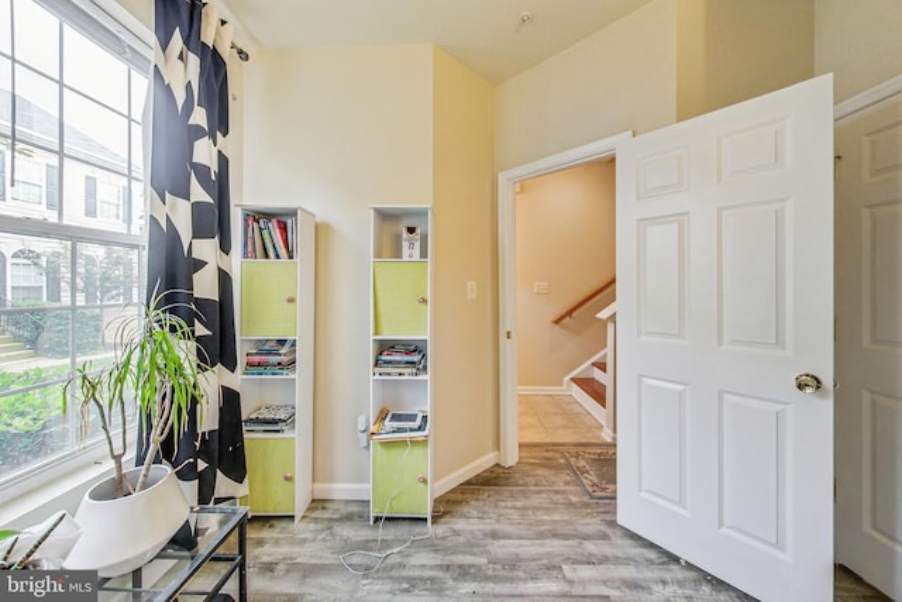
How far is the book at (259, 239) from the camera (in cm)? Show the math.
Edge pixels: (255, 219), (263, 259)
True size ≈ 21.7 cm
Apparent size = √((263 − 255)² + (259 − 219)²) = 41 px
Focal length ≈ 320 px
Distance from the camera = focal length × true size / apparent size = 320 × 21.7 / 41 = 169.4 cm
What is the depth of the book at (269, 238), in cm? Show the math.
Edge pixels: (264, 218), (273, 259)
True size ≈ 22.6 cm
Apparent size = √((273 − 264)² + (259 − 218)²) = 42 px
Distance from the camera = focal length × true size / apparent size = 320 × 22.6 / 42 = 172.2 cm
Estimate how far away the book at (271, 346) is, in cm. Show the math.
Edge pixels: (248, 349), (295, 349)
True size ≈ 26.0 cm
Apparent size = 295 − 248 = 47 px
Distance from the camera = focal length × true size / apparent size = 320 × 26.0 / 47 = 177.0 cm
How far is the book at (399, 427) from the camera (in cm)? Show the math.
Edge pixels: (371, 429), (428, 428)
True size ≈ 30.5 cm
Apparent size = √((428 − 371)² + (429 − 428)²) = 57 px
Distance from the camera = focal length × true size / apparent size = 320 × 30.5 / 57 = 171.2 cm
